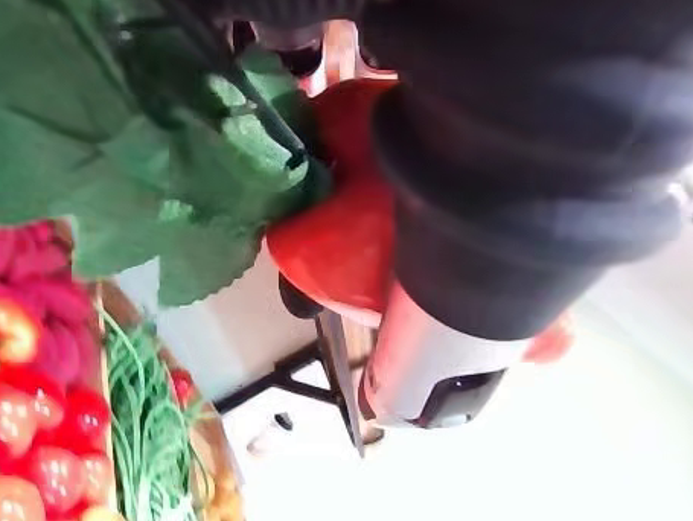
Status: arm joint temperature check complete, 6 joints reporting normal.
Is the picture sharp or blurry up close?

Blurry up close

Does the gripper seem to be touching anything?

It appears to be up against a shiny red object, though the blur makes it hard to tell whether it is gripping it.

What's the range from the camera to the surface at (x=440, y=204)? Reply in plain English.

Depth: 7.9 cm.

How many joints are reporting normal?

6 joints

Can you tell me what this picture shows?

A close-up shows a dark gripper part beside a shiny red object and green leaves, with red and green produce at the lower left and a bright white area at the lower right.

